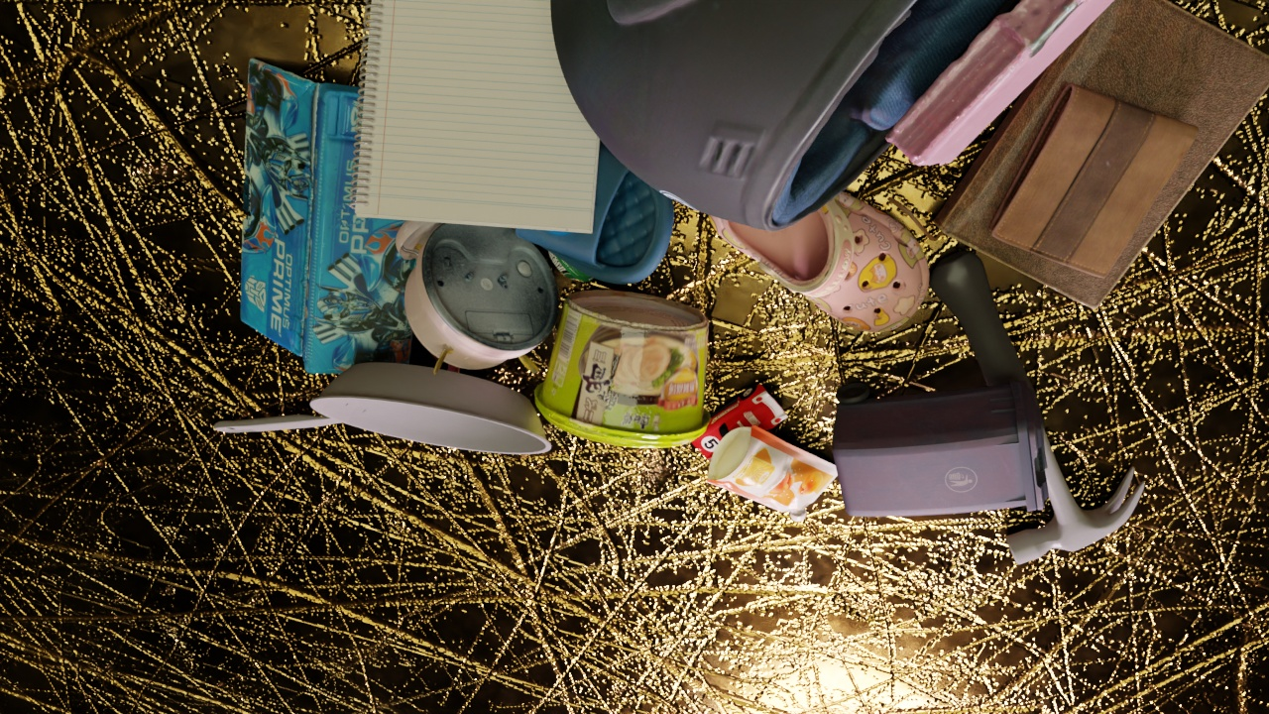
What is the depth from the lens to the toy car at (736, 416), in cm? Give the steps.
Opposite edges: (699, 452), (774, 398)
Real size across the line of sight ~ 8.3 cm
Apparent size = sqrt((774 - 699)**2 + (452 - 398)**2) = 92 px
Focal length ~ 910 px
Distance = focal length * real size / apparent size = 910 * 8.3 / 92 = 82.1 cm
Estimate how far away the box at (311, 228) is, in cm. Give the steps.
Opposite edges: (325, 82), (325, 373)
Real size across the line of sight ~ 24.0 cm
Apparent size = 373 - 82 = 291 px
Distance = focal length * real size / apparent size = 910 * 24.0 / 291 = 75.1 cm
